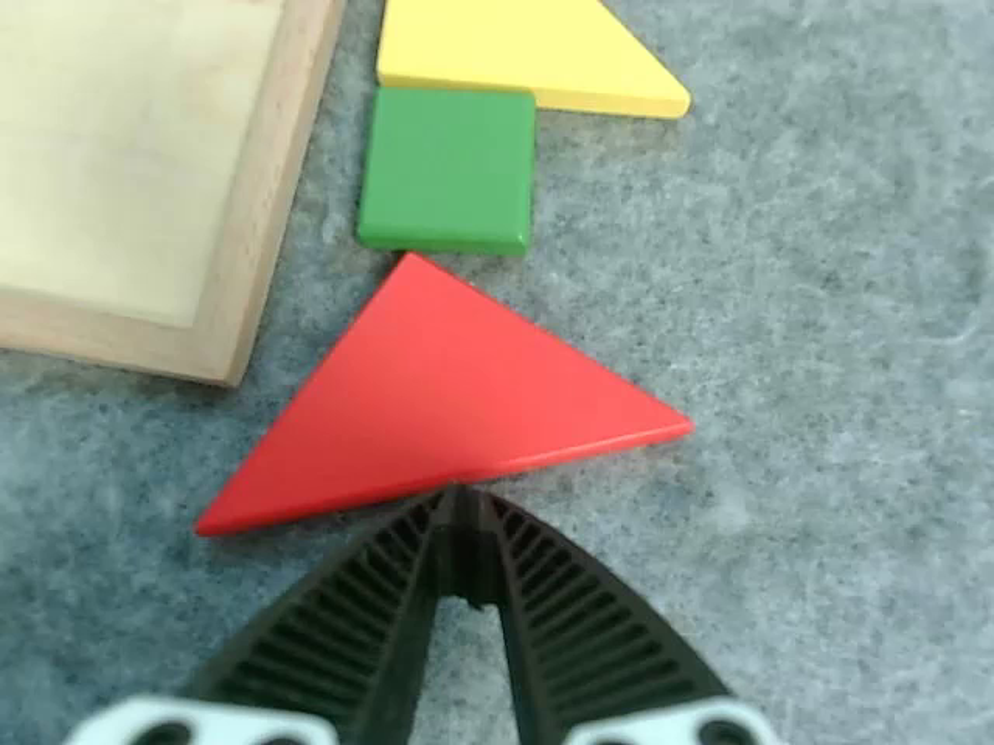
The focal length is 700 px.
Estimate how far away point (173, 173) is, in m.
0.148
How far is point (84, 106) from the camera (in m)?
0.150
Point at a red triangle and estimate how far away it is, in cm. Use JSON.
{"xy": [443, 388], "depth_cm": 13.2}
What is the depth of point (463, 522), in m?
0.113
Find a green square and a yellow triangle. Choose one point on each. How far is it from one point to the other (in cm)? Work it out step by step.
Green square: pixel (451, 162), depth ≈ 14.3 cm
Yellow triangle: pixel (564, 50), depth ≈ 15.0 cm
Offset in the image plane ≈ 3.5 cm
Depth offset = 15.0 − 14.3 = 0.7 cm
Distance = √(offset in the image plane² + depth offset²) = √(3.5² + 0.7²) = 3.6 cm
